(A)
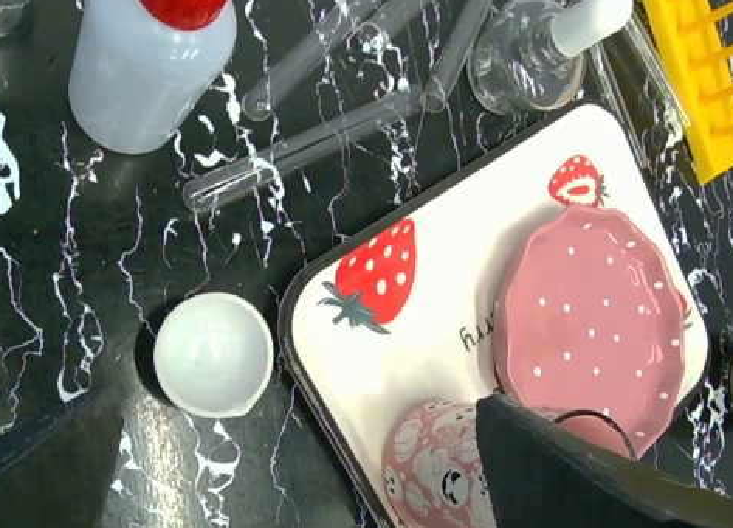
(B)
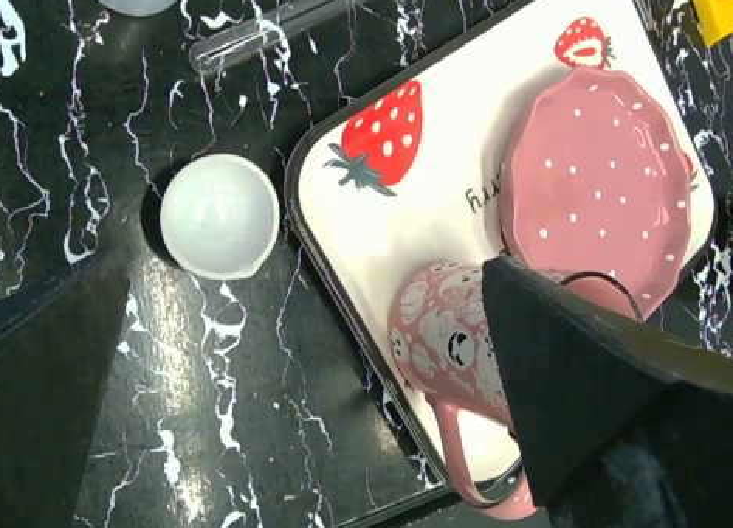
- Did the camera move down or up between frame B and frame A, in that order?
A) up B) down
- A)
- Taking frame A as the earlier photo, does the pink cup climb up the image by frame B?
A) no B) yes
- B)
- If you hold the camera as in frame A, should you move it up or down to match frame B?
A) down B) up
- A)
